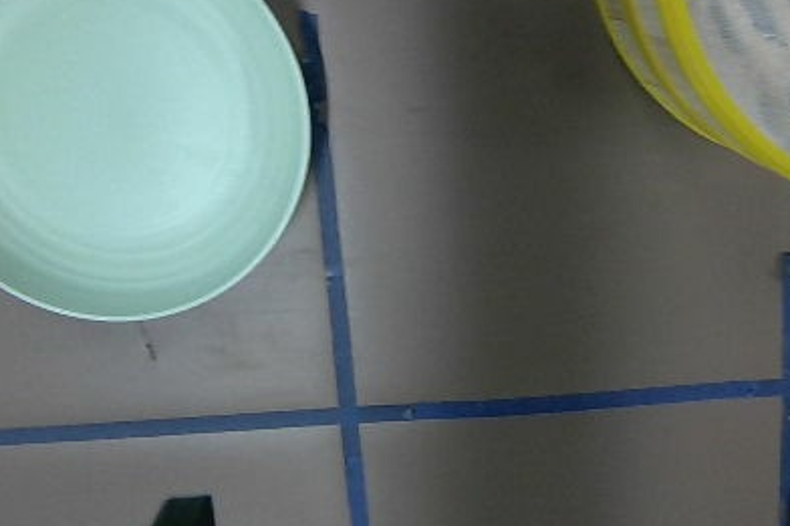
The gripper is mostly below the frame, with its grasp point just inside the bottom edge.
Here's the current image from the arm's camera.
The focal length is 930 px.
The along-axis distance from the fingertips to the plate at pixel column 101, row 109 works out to 0.312 metres.
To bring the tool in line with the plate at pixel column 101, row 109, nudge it left.
